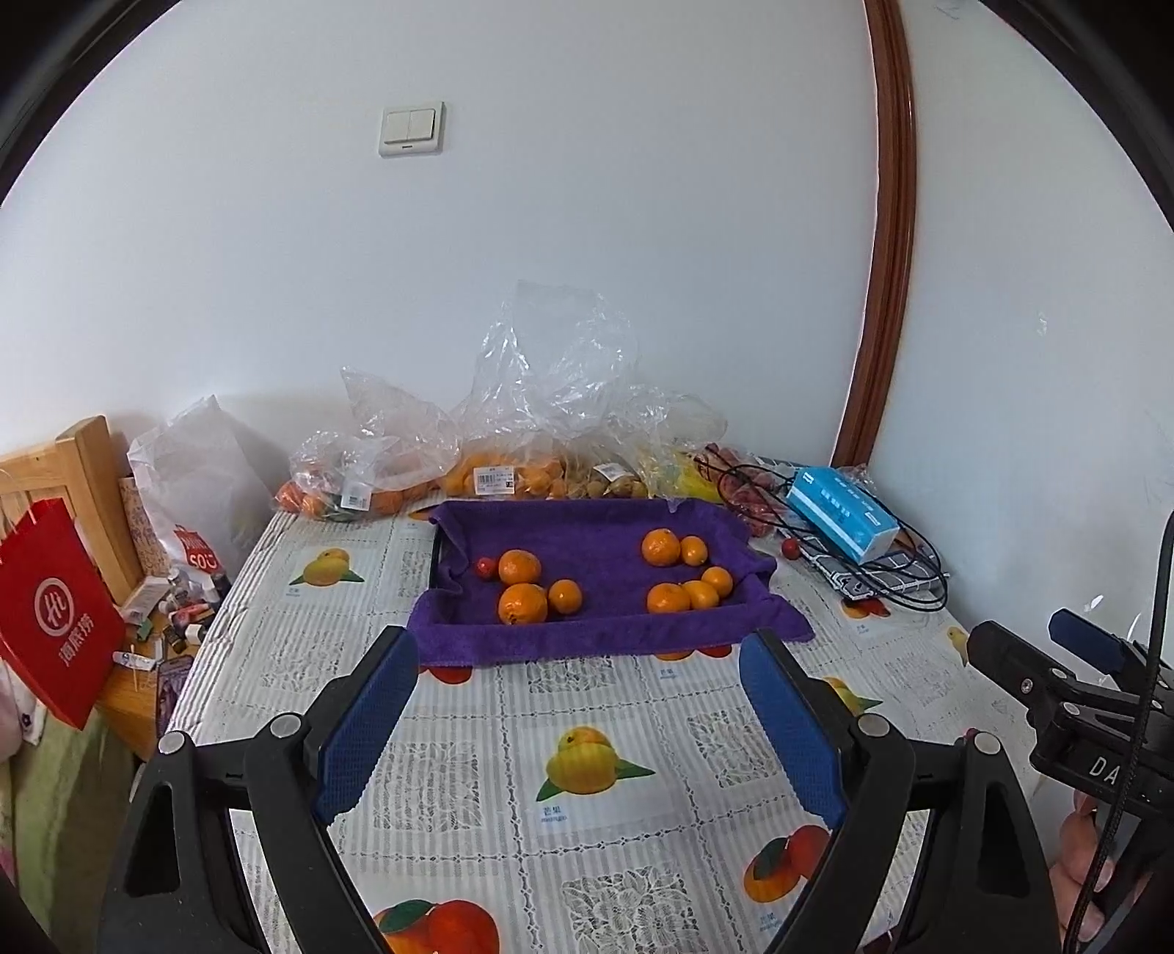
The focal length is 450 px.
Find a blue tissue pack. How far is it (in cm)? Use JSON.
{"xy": [850, 518], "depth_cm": 51.7}
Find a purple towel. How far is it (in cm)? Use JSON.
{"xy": [588, 541], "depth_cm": 53.2}
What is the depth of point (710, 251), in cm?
57.9
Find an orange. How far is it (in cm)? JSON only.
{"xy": [523, 601], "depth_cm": 38.2}
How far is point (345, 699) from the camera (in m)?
0.078
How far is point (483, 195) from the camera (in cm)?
49.3
